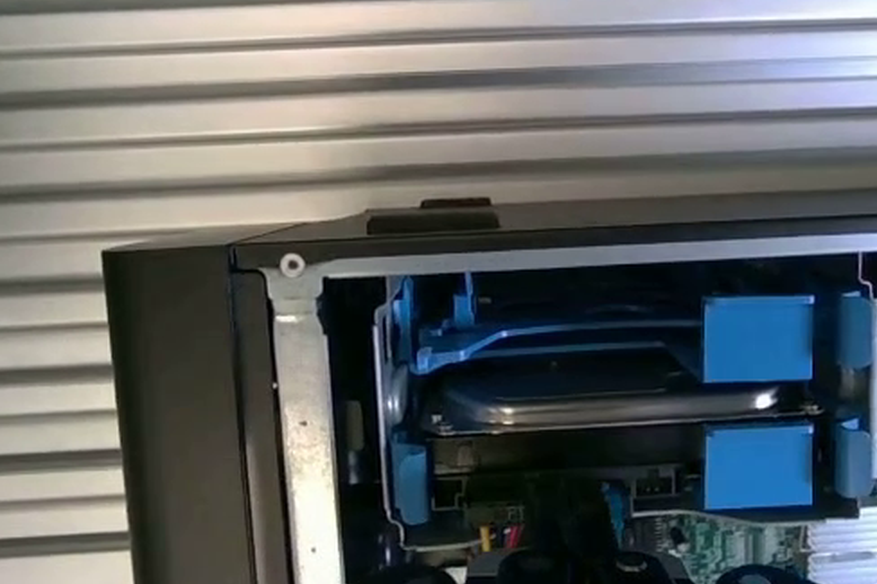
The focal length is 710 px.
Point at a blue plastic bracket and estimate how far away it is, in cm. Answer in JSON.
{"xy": [759, 340], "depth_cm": 16.6}
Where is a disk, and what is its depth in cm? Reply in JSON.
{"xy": [601, 394], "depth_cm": 17.7}
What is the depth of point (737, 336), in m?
0.165
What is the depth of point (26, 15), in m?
0.305
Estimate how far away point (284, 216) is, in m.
0.319
